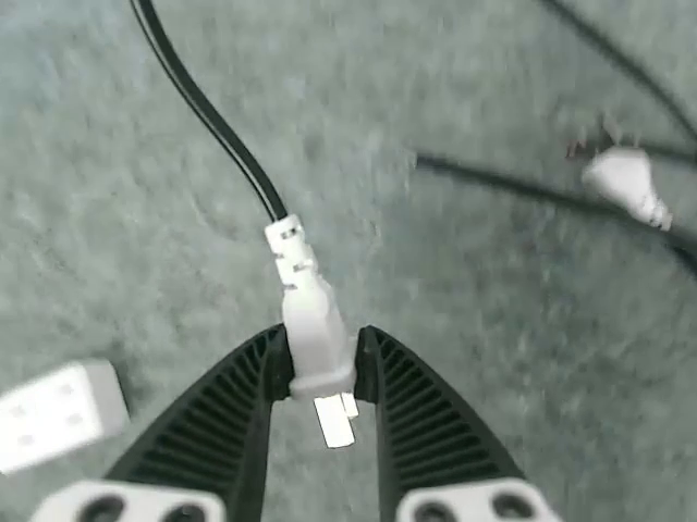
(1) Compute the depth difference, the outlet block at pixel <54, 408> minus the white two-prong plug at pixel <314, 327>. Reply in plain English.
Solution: Along the optical axis, the outlet block at pixel <54, 408> lies beyond the white two-prong plug at pixel <314, 327> by 6.7 centimeters.
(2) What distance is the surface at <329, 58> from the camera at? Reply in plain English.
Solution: The surface at <329, 58> appears at a camera distance of 22.0 centimeters.
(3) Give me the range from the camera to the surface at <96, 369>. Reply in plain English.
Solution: The range from the camera to the surface at <96, 369> is 19.4 centimeters.
